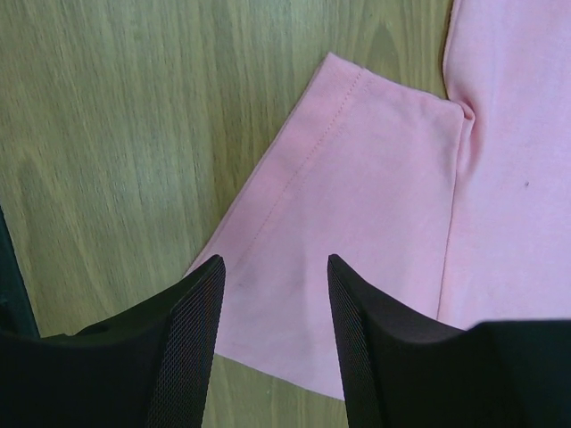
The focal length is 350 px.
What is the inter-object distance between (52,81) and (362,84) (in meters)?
0.138

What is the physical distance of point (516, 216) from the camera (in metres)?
0.203

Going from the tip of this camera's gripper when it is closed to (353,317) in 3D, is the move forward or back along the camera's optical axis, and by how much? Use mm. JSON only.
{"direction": "back", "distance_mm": 60}

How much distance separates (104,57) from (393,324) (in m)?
0.156

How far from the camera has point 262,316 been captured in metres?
0.203

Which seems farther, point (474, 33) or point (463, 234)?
point (463, 234)

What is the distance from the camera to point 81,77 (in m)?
0.151

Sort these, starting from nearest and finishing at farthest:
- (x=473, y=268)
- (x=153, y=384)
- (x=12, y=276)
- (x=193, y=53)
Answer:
(x=153, y=384), (x=193, y=53), (x=12, y=276), (x=473, y=268)

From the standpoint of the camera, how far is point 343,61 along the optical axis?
6.39 inches

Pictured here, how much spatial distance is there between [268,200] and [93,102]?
91mm

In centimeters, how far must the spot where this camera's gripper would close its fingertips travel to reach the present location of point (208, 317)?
4.1

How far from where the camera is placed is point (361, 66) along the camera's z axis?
16.5 cm

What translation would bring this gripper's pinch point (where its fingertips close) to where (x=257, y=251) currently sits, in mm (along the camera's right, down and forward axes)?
(-11, -1, 40)

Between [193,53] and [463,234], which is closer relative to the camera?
[193,53]

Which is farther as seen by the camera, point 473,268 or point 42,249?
point 473,268

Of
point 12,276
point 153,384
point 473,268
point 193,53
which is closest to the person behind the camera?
point 153,384

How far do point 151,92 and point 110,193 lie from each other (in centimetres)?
5.2

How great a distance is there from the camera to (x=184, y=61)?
6.09 inches

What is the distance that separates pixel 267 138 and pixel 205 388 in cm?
11.1

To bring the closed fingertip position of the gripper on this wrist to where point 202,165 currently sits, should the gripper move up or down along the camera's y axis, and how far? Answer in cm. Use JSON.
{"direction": "up", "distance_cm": 4.4}

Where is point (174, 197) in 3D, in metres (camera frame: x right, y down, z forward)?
(-0.056, -0.009, 0.174)

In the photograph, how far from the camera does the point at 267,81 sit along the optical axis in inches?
6.39

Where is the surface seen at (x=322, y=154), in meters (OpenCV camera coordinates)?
(0.018, -0.031, 0.176)

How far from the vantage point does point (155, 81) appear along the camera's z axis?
15.6cm

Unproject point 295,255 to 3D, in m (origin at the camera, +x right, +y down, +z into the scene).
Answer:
(0.005, 0.021, 0.193)

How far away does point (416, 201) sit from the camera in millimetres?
192

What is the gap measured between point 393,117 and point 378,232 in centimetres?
6.2
